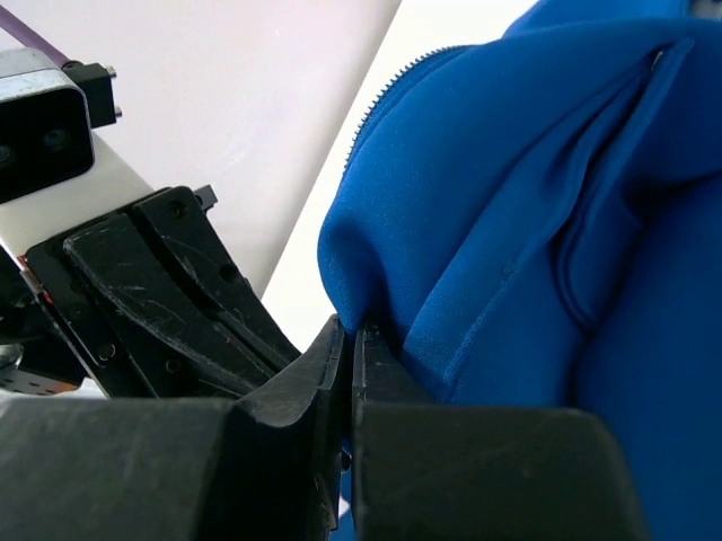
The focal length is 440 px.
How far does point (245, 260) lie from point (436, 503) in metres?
0.81

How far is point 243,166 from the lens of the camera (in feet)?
2.55

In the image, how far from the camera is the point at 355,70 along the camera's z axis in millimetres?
840

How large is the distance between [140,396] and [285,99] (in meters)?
0.71

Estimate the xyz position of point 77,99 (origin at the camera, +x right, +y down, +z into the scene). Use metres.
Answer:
(-0.104, -0.059, 0.155)

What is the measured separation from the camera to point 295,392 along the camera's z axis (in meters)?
0.08

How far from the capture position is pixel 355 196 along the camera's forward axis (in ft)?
0.44

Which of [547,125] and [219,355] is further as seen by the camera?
[219,355]

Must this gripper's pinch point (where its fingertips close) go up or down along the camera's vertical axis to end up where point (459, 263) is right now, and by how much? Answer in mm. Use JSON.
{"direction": "up", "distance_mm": 20}

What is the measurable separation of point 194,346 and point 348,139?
0.66m

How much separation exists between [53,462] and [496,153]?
0.418 ft

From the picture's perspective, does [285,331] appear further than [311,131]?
No

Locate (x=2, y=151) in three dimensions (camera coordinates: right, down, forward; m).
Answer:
(-0.124, -0.039, 0.148)

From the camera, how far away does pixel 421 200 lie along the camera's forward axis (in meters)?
0.13

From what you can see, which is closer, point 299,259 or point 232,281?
point 232,281

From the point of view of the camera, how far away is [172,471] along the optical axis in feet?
0.10

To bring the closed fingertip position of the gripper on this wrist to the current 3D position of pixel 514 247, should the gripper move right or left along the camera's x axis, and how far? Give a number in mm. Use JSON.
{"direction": "right", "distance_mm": 47}

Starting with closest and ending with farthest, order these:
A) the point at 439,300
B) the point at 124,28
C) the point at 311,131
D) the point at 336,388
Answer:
the point at 336,388, the point at 439,300, the point at 124,28, the point at 311,131

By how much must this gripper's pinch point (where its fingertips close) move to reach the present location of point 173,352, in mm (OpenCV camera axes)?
(-75, 16, 31)

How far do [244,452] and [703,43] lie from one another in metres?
0.20

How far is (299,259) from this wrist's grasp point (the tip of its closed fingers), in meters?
0.59

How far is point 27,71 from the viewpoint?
14.7 cm

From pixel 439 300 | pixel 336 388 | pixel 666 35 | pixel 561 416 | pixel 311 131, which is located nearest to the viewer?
pixel 561 416

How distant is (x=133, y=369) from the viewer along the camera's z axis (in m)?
0.18

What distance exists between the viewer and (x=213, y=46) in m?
0.72

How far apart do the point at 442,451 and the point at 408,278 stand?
0.319 feet

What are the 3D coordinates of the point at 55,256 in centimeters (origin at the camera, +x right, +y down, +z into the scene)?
(-11.4, -0.4, 15.9)
